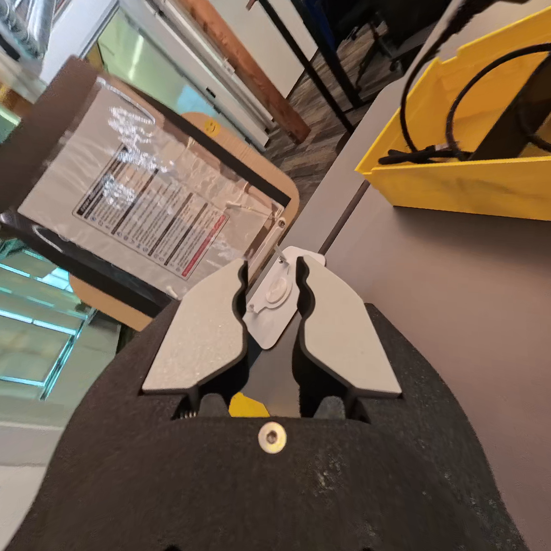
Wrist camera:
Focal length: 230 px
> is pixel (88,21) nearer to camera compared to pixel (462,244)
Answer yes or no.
no
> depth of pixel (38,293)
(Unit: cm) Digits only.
491.6
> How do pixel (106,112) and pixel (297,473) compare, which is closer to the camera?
pixel (297,473)
